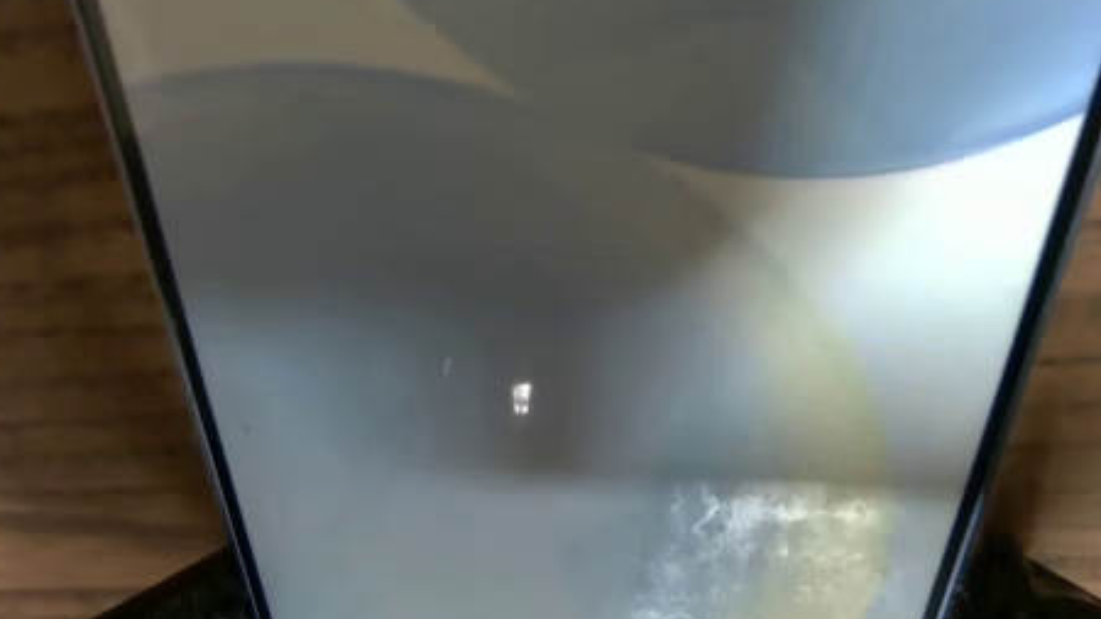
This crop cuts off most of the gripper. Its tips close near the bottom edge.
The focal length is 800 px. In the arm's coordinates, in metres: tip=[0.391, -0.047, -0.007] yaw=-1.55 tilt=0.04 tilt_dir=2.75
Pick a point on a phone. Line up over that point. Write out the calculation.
Phone: pixel (612, 145)
Where the gripper would land: (625, 591)
Error right in the picture ~ -0.001 m
Error up in the picture ~ 0.056 m
Picture right, in the arm's axes = (cos(yaw), sin(yaw)) = (cos(-1.55), sin(-1.55)) = (0.021, -1.000)
Picture up, in the arm's axes = (-sin(yaw), cos(yaw)) = (1.000, 0.021)
Move = error right * picture right + error up * picture up = -0.001 * (0.021, -1.000) + 0.056 * (1.000, 0.021) = (0.056, 0.002) m
New position = tip + move = (0.391, -0.047) + (0.056, 0.002) = (0.447, -0.045) m
Distance to move = sqrt(0.056**2 + 0.002**2) = 0.056 m
Already lined up (within 0.02 m)? 0.056 >= 0.02, so no
